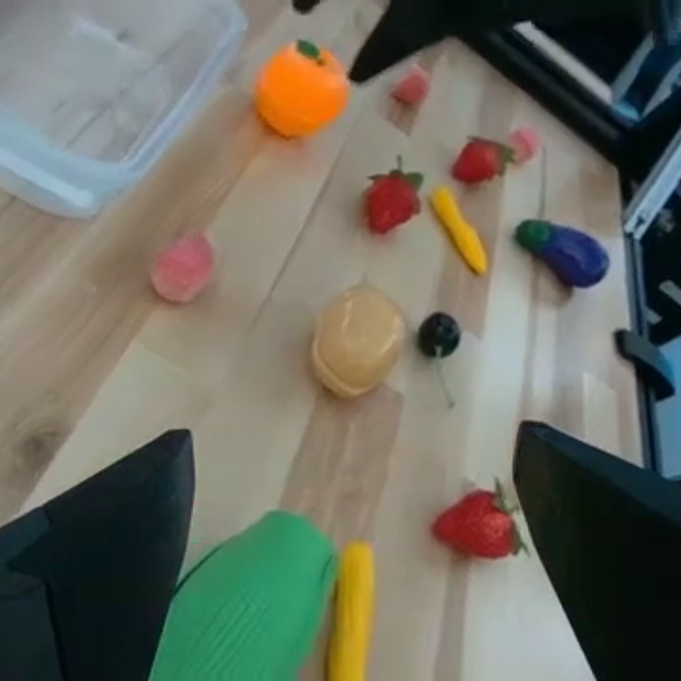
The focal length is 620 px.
In a NumPy image array indexed as img[row, col] with row 0 at the top, is the row index of the fruit located at column 303, row 78 larger than that of the strawberry located at column 392, row 195?
=> No
If the items were listed from top to bottom as they appear in the image, would the fruit located at column 303, row 78 come after the strawberry located at column 392, row 195?
=> No
